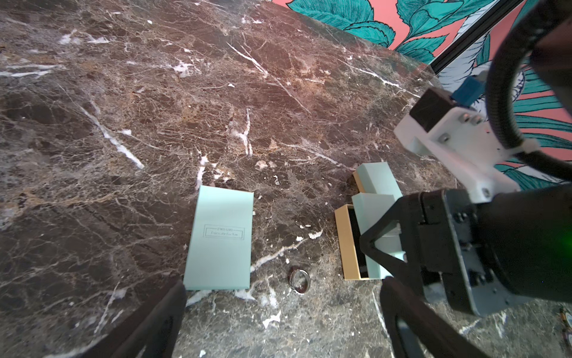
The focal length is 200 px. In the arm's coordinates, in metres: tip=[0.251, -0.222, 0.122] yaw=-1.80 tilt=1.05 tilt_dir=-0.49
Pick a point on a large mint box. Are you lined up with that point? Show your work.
Large mint box: at (217, 269)
Where the gripper would land if lowered straight down: (238, 291)
Error right in the picture ~ -0.019 m
Error up in the picture ~ 0.014 m
Picture right, in the arm's axes = (cos(yaw), sin(yaw)) = (cos(-1.80), sin(-1.80)) = (-0.227, -0.974)
Picture up, in the arm's axes = (-sin(yaw), cos(yaw)) = (0.974, -0.227)
Move = error right * picture right + error up * picture up = -0.019 * (-0.227, -0.974) + 0.014 * (0.974, -0.227) = (0.018, 0.015) m
Goal = tip + move = (0.251, -0.222) + (0.018, 0.015) = (0.269, -0.207) m
Distance to move = sqrt(0.018**2 + 0.015**2) = 0.023 m
Lined up (within 0.02 m)? 0.023 >= 0.02, so no
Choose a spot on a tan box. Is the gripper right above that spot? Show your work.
Tan box: at (350, 265)
Where the gripper would land if lowered straight down: (238, 291)
Error right in the picture ~ 0.126 m
Error up in the picture ~ 0.025 m
Picture right, in the arm's axes = (cos(yaw), sin(yaw)) = (cos(-1.80), sin(-1.80)) = (-0.227, -0.974)
Picture up, in the arm's axes = (-sin(yaw), cos(yaw)) = (0.974, -0.227)
Move = error right * picture right + error up * picture up = 0.126 * (-0.227, -0.974) + 0.025 * (0.974, -0.227) = (-0.004, -0.128) m
Goal = tip + move = (0.251, -0.222) + (-0.004, -0.128) = (0.247, -0.350) m
Distance to move = sqrt((-0.004)**2 + (-0.128)**2) = 0.128 m
Lined up (within 0.02 m)? 0.128 >= 0.02, so no
